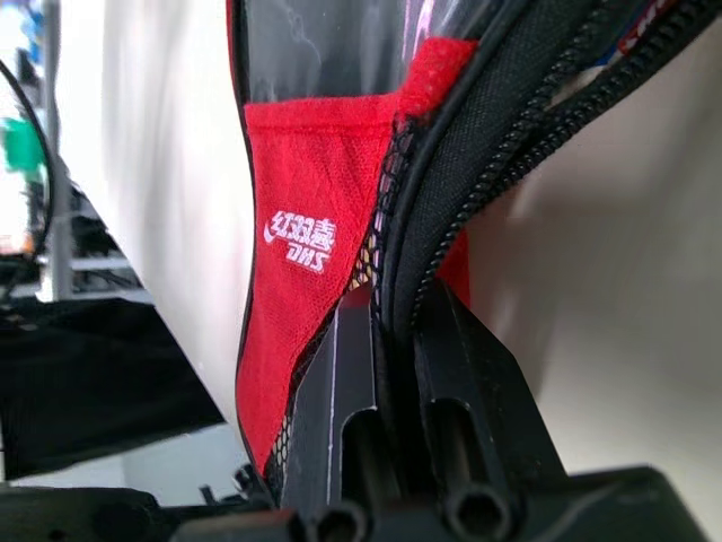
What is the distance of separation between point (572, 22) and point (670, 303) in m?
0.057

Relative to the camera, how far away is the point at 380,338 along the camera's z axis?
0.070 metres

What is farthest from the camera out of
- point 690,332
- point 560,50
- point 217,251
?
point 217,251

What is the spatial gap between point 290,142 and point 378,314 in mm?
82

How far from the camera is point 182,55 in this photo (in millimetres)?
258

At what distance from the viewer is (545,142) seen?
6.7cm

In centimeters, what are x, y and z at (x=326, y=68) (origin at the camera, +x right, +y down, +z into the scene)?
(-0.8, -5.9, 12.9)

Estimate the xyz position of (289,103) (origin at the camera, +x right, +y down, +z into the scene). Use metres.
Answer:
(-0.021, -0.053, 0.140)

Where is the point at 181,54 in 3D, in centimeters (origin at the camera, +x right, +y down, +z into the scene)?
(-10.3, -12.8, 26.0)

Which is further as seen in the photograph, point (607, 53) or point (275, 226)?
point (275, 226)

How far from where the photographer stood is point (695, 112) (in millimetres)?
82

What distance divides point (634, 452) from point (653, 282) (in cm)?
3.4

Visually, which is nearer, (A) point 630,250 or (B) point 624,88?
(B) point 624,88

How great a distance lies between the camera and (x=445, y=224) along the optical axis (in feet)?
0.212

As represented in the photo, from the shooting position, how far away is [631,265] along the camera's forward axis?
0.289 ft

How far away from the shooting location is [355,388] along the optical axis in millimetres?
63

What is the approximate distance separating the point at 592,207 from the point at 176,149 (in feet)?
0.804

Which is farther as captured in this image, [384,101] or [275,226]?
[275,226]

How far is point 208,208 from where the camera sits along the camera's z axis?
23.4 cm

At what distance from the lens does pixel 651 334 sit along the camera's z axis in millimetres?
86

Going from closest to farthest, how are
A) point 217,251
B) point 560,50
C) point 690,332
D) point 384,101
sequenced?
1. point 560,50
2. point 690,332
3. point 384,101
4. point 217,251

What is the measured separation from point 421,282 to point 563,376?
0.048m

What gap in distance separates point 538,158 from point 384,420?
4.6 cm
